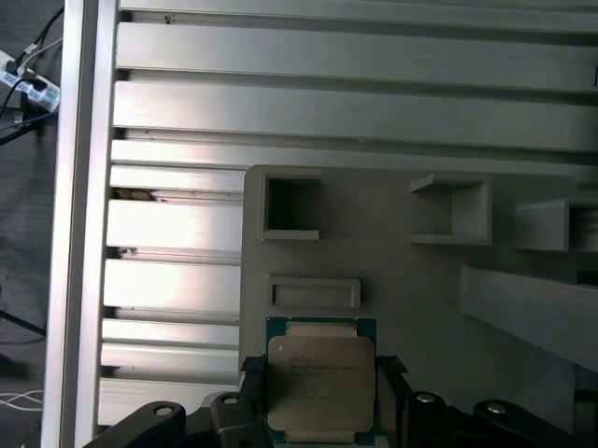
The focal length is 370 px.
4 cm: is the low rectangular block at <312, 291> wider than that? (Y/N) N.
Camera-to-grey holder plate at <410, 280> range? 23.7 cm.
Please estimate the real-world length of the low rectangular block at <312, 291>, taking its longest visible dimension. 5.6 cm.
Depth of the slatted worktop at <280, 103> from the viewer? 24.4 cm.
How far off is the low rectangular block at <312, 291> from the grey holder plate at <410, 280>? 6.5 cm.
